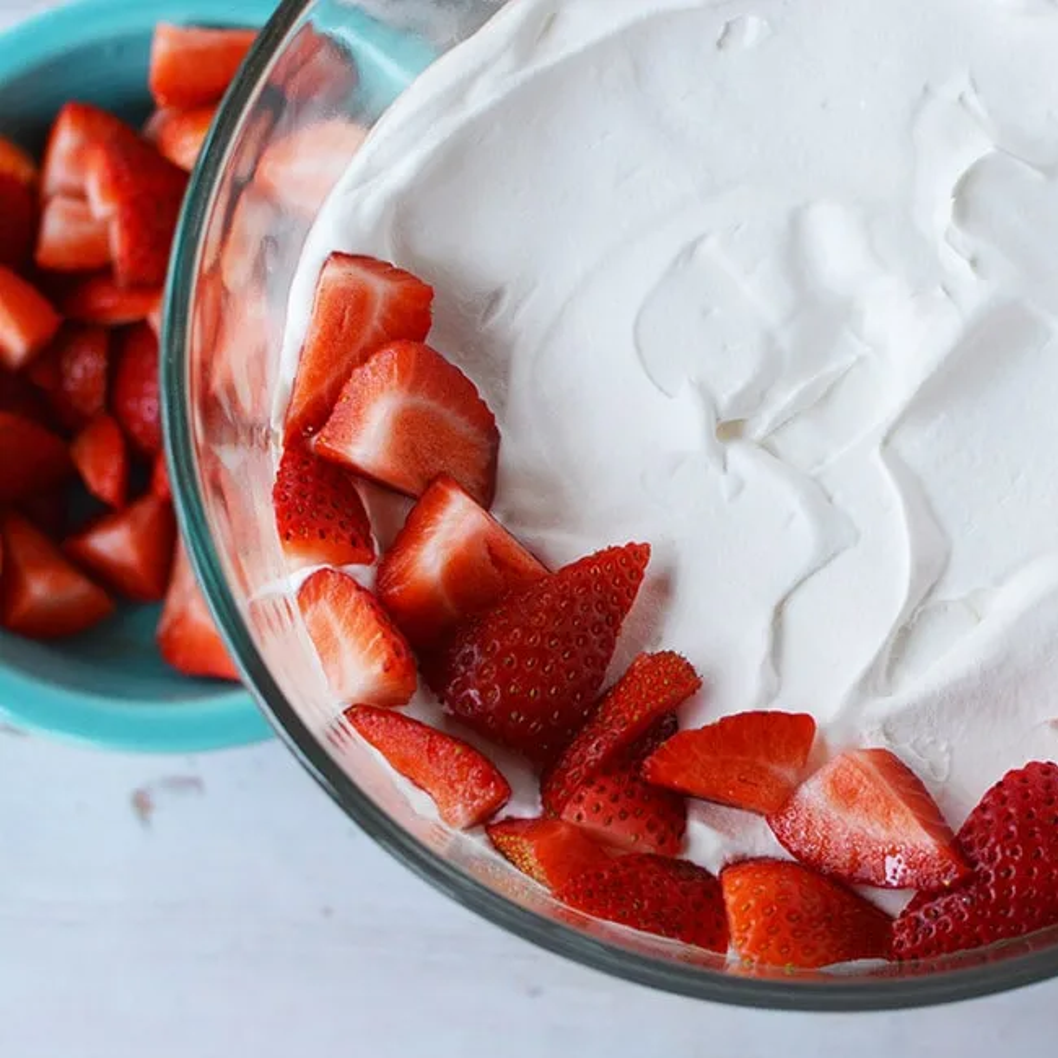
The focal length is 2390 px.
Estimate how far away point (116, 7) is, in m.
0.46
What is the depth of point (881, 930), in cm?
37.3
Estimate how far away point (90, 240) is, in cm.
48.0
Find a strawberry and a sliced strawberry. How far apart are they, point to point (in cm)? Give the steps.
Strawberry: at (1024, 866), depth ≈ 36.6 cm
Sliced strawberry: at (544, 653), depth ≈ 37.1 cm
Offset across the image ≈ 8.1 cm
Depth offset = 37.1 - 36.6 = 0.5 cm
Distance = √(offset across the image² + depth offset²) = √(8.1² + 0.5²) = 8.1 cm
